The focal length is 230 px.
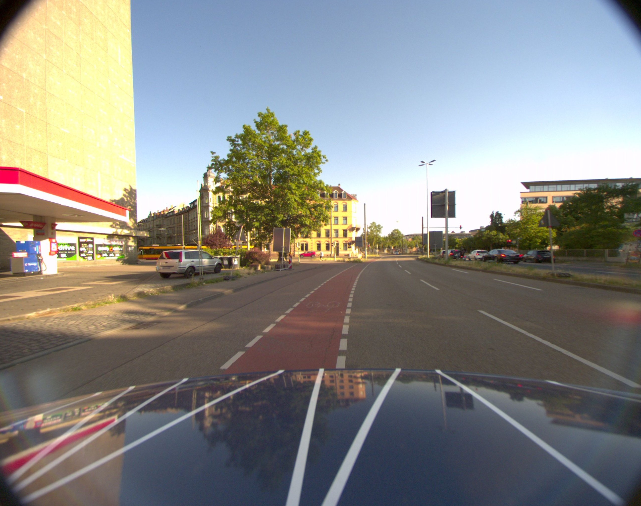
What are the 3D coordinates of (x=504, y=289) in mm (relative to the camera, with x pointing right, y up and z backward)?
(6987, -1405, -8542)

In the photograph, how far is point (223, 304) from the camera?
25.9 feet

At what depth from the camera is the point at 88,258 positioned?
23.3m

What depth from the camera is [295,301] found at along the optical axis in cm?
784

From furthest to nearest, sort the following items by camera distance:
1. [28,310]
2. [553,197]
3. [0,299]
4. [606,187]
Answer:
[553,197] > [606,187] > [0,299] > [28,310]

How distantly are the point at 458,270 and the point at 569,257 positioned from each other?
23969mm

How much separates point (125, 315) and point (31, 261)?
12.4m

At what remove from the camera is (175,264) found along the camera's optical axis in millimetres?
11477

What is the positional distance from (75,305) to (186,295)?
9.89 feet

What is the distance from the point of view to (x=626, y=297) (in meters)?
6.73

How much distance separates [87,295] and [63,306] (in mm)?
1859

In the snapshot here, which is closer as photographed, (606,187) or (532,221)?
(606,187)

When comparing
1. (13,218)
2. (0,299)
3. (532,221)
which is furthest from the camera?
(532,221)

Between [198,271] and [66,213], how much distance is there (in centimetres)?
704

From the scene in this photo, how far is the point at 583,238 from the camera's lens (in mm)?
26145

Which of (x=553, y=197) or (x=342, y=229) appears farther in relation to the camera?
(x=553, y=197)

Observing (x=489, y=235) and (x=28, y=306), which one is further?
(x=489, y=235)

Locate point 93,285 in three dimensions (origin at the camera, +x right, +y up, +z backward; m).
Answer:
(-10.83, -1.57, -10.83)

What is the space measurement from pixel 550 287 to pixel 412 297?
575 cm

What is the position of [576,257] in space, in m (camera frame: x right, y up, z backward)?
(30.40, -0.54, -26.76)

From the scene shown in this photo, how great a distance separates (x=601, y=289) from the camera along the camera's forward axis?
7445 millimetres

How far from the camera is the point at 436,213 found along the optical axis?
23.0 metres

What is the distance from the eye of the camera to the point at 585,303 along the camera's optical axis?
20.2 ft
